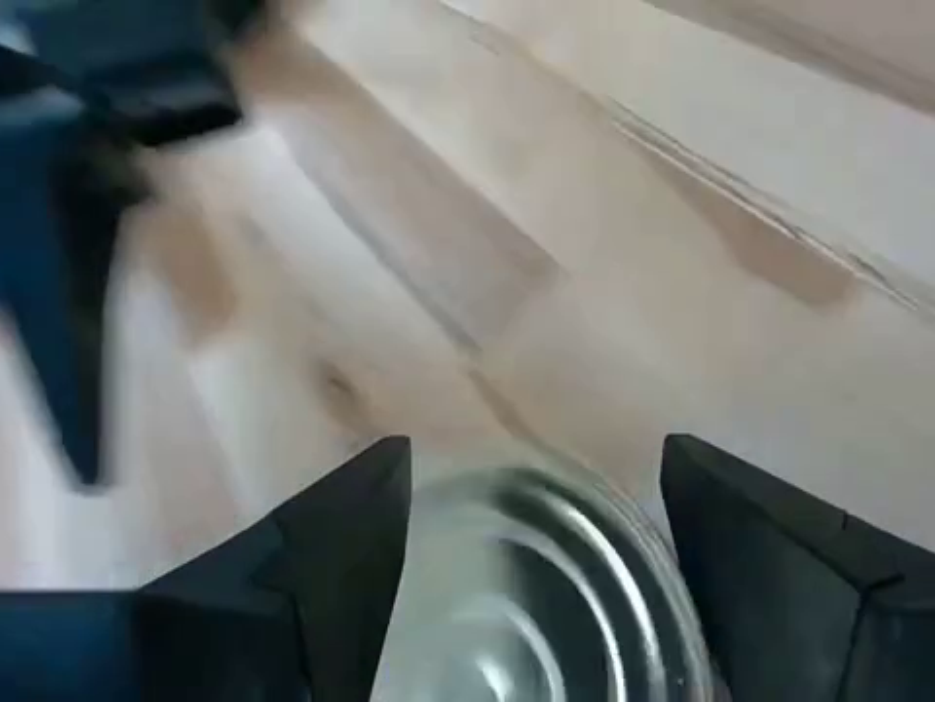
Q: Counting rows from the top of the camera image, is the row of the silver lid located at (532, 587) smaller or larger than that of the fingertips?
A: Larger
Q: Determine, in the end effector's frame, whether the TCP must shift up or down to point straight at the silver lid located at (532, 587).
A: Down
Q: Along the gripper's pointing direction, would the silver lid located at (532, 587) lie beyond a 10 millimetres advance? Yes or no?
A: Yes
